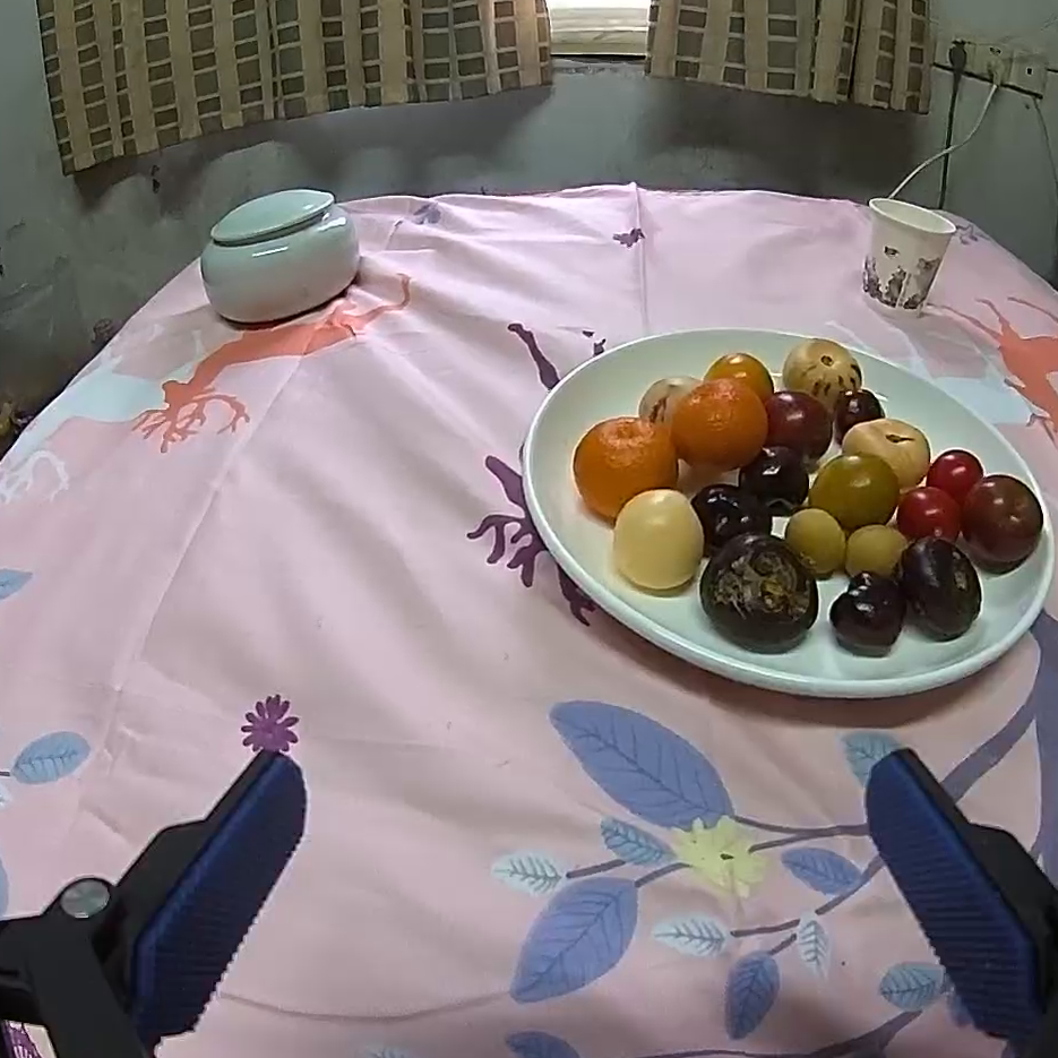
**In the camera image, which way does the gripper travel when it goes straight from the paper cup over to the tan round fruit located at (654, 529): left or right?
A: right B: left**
B: left

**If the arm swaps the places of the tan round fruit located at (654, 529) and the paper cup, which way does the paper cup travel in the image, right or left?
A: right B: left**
B: left

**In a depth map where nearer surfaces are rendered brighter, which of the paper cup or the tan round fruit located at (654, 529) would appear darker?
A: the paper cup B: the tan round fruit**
A: the paper cup

